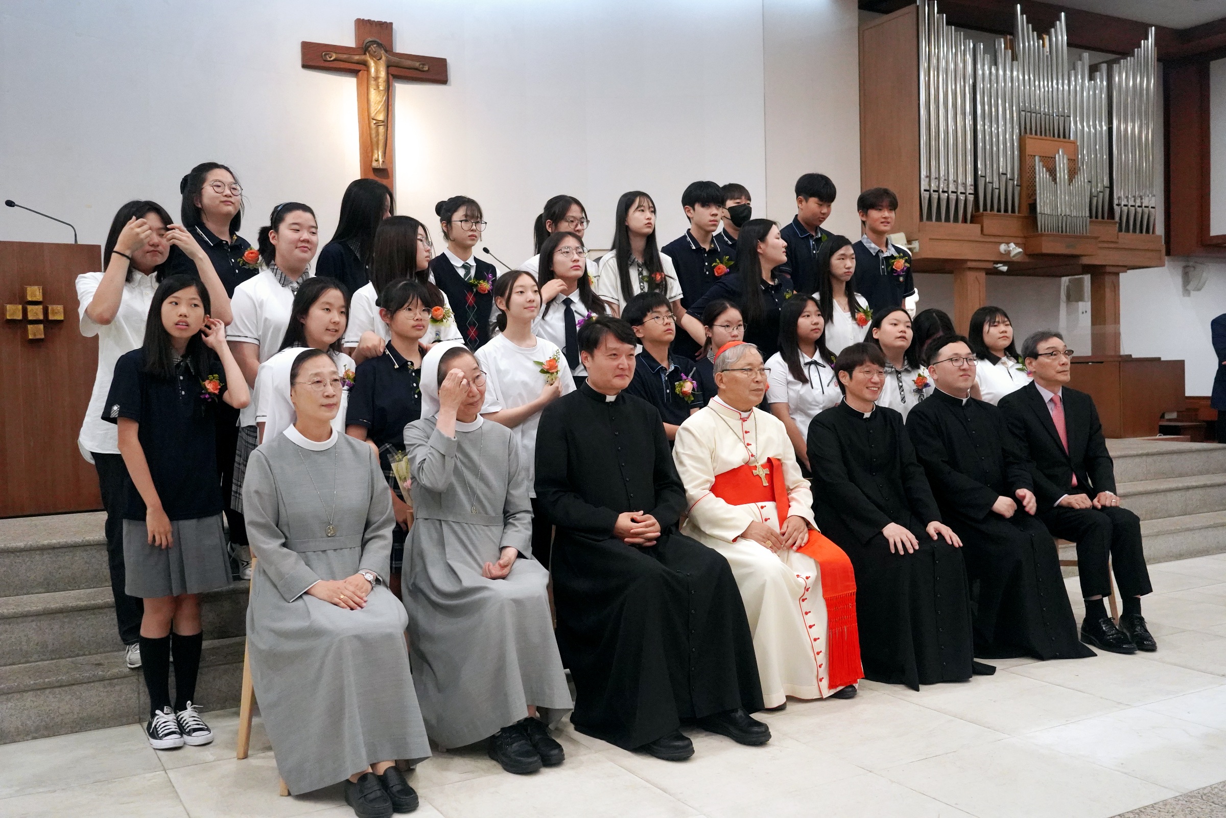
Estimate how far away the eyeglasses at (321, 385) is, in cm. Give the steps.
Edges: (304, 385), (341, 379)
Physical span: about 11.6 cm
Span in the image = sqrt((341 - 304)^2 + (385 - 379)^2) = 37 px
Focal length: about 1160 px
Depth = focal length * physical span / span in the image = 1160 * 11.6 / 37 = 363.7 cm
